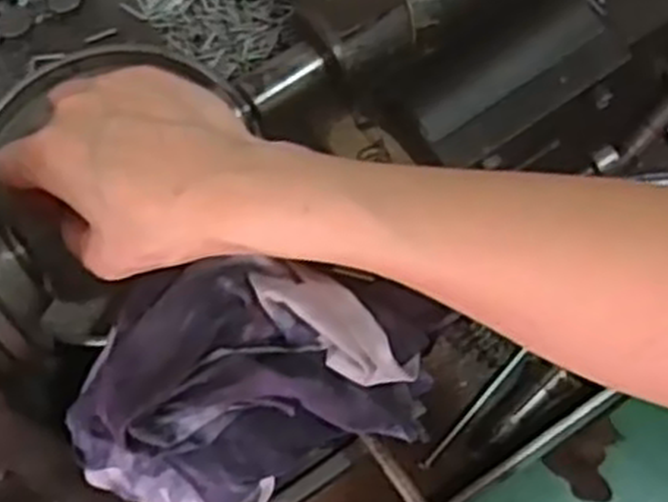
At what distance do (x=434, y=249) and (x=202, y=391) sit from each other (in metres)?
0.107

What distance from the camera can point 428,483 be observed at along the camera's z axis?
1.866 ft

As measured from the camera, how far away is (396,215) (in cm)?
31.4

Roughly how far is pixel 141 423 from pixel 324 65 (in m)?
0.167

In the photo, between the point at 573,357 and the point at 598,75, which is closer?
the point at 573,357

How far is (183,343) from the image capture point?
0.354 meters

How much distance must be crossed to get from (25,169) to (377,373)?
0.507 feet

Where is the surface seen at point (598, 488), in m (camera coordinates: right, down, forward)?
(0.353, 0.317, 1.227)

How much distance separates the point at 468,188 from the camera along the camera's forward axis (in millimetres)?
303

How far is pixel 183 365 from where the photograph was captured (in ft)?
1.153

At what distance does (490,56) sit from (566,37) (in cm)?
5.1

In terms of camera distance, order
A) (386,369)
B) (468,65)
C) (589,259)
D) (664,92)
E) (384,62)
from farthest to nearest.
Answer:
(664,92)
(468,65)
(384,62)
(386,369)
(589,259)

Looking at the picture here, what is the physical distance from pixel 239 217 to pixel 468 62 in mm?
187

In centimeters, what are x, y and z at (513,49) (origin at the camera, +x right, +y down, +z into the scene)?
(9.2, -10.4, 47.9)

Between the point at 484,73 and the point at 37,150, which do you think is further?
the point at 484,73

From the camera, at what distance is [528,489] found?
121.5 cm

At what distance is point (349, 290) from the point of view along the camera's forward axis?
1.178 ft

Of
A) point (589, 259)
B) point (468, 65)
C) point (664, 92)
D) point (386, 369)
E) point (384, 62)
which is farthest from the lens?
point (664, 92)

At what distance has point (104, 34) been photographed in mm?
495

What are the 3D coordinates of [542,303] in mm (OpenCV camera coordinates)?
(68, 17, 300)

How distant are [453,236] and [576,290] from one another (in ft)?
0.144

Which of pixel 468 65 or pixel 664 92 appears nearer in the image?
pixel 468 65

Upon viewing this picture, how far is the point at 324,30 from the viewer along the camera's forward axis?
392 millimetres
